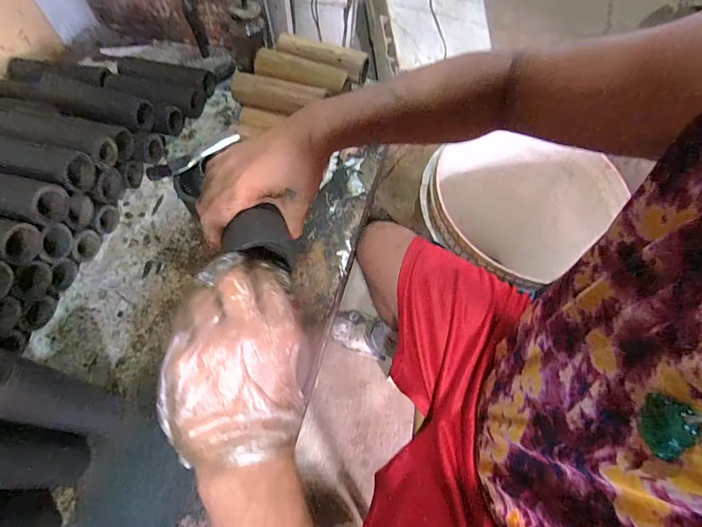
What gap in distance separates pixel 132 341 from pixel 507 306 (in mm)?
551

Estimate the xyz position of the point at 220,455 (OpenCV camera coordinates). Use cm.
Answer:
(-7.8, 11.5, 22.1)

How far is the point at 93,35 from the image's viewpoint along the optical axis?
83.7 centimetres

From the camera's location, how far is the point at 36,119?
586 mm

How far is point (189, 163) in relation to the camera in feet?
1.784

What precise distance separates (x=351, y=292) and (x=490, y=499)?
74.8 centimetres

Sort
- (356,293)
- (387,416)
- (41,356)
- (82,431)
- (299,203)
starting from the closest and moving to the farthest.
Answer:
(299,203) < (82,431) < (41,356) < (387,416) < (356,293)

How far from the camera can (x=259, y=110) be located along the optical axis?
26.12 inches

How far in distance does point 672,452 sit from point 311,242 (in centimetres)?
48.4

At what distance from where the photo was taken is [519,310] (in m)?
0.564

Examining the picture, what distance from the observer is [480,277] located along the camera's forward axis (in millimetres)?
594

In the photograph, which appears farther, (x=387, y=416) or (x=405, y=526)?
(x=387, y=416)

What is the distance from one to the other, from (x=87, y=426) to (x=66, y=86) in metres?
0.552

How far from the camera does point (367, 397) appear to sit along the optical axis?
991 mm

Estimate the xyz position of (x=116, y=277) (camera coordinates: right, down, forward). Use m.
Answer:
(-0.358, 0.021, 0.563)

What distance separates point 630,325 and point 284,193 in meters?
0.277

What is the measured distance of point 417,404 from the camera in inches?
23.56

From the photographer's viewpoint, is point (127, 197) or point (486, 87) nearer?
point (486, 87)

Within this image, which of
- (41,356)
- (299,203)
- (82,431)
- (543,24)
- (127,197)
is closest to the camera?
(299,203)

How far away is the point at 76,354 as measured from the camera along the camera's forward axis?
1.653 ft

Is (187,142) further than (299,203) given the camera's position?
Yes

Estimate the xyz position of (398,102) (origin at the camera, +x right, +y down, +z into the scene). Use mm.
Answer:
(44, -151, 346)

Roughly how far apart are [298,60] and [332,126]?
0.434m
